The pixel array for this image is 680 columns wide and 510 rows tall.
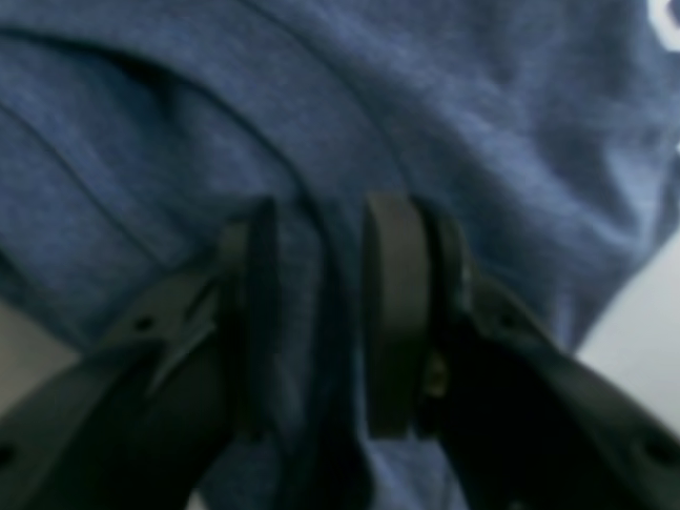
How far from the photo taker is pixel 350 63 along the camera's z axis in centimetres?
11.6

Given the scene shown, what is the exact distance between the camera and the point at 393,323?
9.2 centimetres

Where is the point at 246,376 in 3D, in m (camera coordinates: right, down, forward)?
(-0.016, 0.021, 0.097)

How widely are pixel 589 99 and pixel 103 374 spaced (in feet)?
0.413

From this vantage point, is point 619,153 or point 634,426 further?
point 619,153

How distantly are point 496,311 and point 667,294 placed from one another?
119 millimetres

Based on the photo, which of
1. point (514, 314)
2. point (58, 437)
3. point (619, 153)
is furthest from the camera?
point (619, 153)

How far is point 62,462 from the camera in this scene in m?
0.060

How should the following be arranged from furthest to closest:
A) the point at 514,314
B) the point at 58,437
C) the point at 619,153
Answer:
1. the point at 619,153
2. the point at 514,314
3. the point at 58,437

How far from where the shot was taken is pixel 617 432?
0.064m

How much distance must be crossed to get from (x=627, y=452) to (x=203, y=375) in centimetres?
6.0

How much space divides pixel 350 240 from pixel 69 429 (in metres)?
0.065

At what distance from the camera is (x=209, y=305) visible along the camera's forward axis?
0.093 metres

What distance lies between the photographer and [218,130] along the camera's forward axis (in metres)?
0.112

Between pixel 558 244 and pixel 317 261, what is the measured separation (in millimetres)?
52

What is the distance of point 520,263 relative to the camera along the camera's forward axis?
4.93 inches

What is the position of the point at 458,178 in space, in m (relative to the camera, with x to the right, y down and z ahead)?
(0.025, -0.016, 0.121)

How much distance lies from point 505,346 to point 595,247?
57 millimetres

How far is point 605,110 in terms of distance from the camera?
0.142 meters

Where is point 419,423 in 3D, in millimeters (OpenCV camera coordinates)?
(14, 30, 100)

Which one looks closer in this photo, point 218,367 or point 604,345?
point 218,367

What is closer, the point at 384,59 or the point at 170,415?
the point at 170,415

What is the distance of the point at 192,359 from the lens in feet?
0.280
